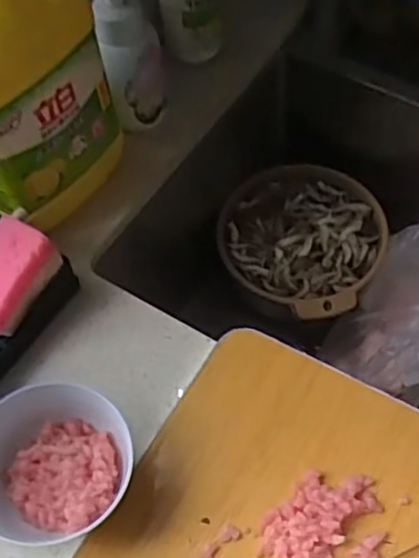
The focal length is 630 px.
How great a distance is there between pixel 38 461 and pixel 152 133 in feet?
1.25

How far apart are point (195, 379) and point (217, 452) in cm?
6.8

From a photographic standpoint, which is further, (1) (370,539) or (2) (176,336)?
(2) (176,336)

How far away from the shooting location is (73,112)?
0.59 meters

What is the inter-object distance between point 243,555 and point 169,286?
1.940ft

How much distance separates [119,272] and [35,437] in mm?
504

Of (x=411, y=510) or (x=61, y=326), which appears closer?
(x=411, y=510)

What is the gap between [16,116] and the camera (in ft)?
1.79

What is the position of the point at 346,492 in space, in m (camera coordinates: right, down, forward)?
(0.106, 0.165, 0.457)

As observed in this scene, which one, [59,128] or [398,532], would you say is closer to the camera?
[398,532]

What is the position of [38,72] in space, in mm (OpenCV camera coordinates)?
(-132, -152, 546)

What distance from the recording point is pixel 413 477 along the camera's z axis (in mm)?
468

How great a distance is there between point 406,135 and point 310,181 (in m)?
0.13

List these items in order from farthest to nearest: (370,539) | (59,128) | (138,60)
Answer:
(138,60) → (59,128) → (370,539)

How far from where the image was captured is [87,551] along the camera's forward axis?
1.492ft

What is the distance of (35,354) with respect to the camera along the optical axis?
1.897ft

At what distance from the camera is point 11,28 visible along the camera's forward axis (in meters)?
0.52

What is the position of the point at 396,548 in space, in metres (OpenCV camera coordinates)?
(0.141, 0.203, 0.436)

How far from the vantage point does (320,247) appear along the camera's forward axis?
801 mm

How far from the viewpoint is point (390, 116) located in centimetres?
83.7

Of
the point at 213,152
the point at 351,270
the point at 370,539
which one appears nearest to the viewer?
the point at 370,539

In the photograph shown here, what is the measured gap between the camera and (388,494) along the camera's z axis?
0.46 meters

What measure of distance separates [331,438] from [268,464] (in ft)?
0.19
